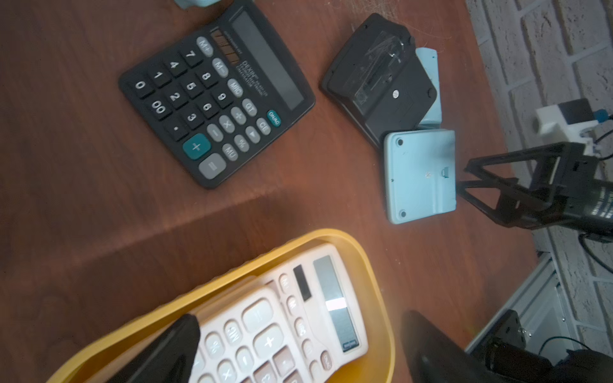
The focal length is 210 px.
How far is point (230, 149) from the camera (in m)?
0.206
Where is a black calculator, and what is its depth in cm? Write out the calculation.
Position in the image: (220, 93)
Opposite edges: (160, 138), (282, 41)
Span in pixels = sqrt((282 - 160)^2 + (138 - 41)^2) = 156 px
Real span: about 14.5 cm
Depth = focal length * real span / span in pixels = 210 * 14.5 / 156 = 19.5 cm
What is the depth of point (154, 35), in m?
0.207
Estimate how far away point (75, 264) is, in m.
0.169
